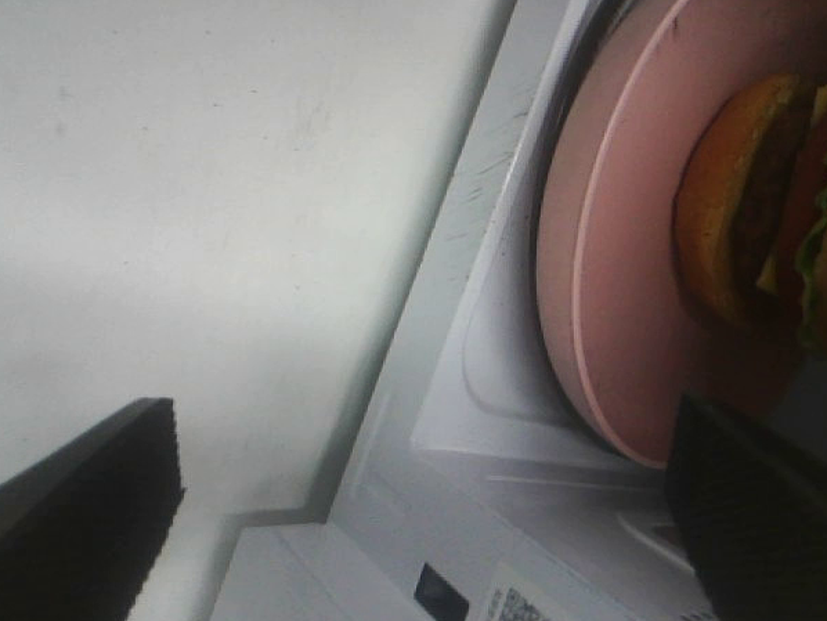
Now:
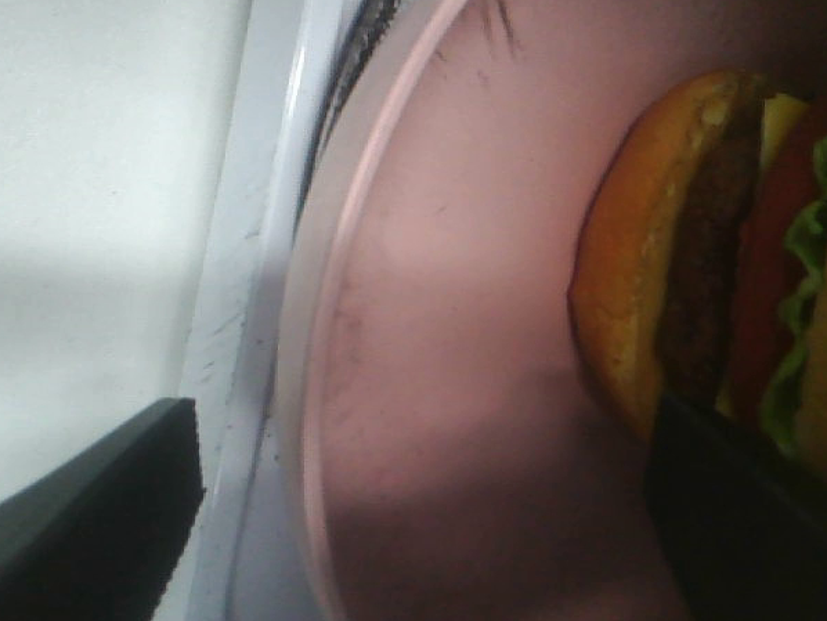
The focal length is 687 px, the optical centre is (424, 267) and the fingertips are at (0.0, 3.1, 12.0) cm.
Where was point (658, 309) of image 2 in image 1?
[737, 204]
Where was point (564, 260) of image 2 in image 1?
[676, 177]
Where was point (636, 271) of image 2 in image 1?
[729, 178]
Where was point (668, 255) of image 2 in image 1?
[747, 172]
